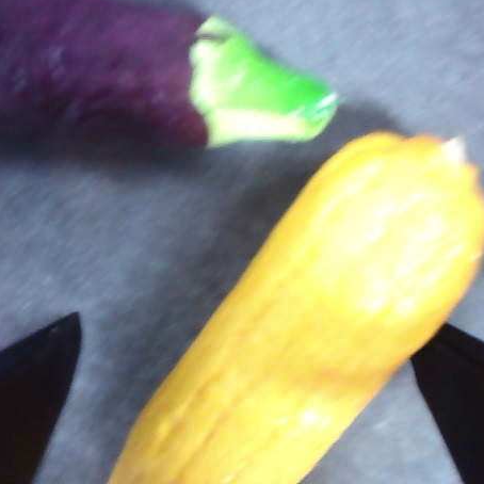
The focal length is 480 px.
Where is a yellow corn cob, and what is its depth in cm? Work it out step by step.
Position in the image: (321, 335)
Endpoints: (240, 280), (383, 384)
Size in pixels = √((383 - 240)² + (384 - 280)²) = 177 px
Actual size ≈ 3.8 cm
Distance = focal length × actual size / size in pixels = 480 × 3.8 / 177 = 10.3 cm
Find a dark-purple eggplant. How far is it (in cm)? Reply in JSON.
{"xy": [34, 68], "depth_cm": 10.6}
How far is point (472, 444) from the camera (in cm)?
10.3
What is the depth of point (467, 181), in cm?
10.2
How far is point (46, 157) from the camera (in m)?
0.14
